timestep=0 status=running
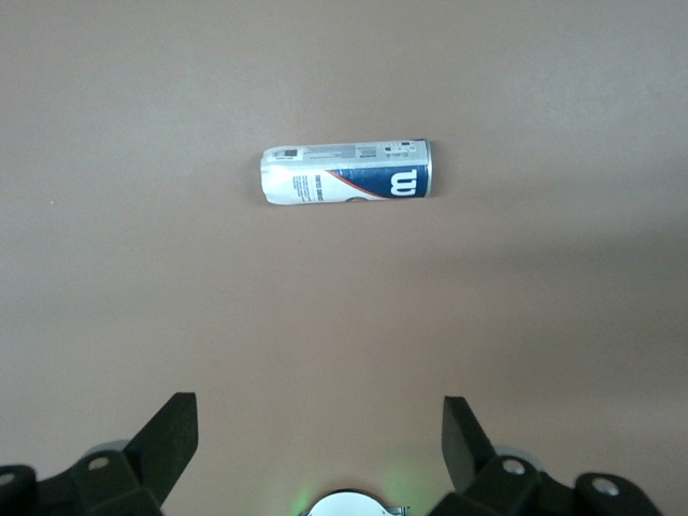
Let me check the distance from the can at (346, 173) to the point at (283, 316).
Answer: 25.0 centimetres
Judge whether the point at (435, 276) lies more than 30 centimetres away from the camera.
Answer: yep
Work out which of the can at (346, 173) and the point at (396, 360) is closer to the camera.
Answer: the can at (346, 173)
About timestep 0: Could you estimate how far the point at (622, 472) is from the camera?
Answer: 68.8 centimetres
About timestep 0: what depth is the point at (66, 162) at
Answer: 58.7 centimetres
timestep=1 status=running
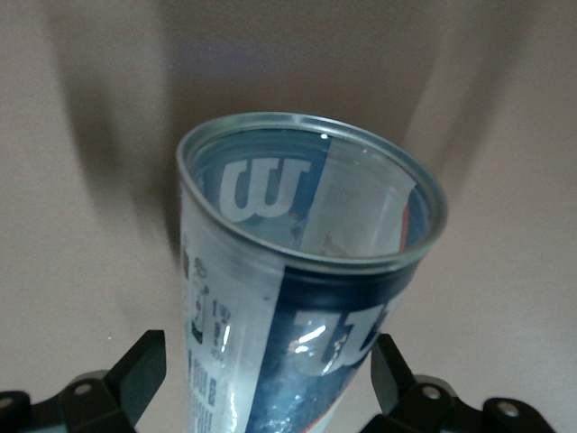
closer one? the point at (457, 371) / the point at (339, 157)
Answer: the point at (339, 157)
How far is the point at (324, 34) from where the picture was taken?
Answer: 11.2 centimetres
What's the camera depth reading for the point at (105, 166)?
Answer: 13.6 centimetres
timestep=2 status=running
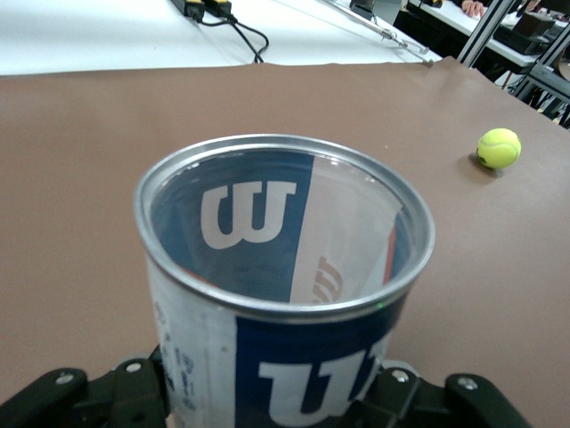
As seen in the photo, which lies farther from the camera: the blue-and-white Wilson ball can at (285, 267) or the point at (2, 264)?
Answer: the point at (2, 264)
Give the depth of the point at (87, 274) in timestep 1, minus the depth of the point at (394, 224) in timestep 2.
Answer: 4.1 centimetres
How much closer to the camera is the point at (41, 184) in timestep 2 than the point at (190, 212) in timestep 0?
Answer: 27.9 centimetres
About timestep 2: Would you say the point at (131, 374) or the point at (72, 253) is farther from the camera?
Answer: the point at (72, 253)
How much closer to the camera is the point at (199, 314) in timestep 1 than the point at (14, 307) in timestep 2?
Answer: 14.3 centimetres
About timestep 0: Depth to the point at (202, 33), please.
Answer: 53.9 centimetres
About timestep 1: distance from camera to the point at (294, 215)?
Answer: 14.3 centimetres
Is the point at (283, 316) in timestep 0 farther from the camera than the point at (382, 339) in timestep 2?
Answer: yep
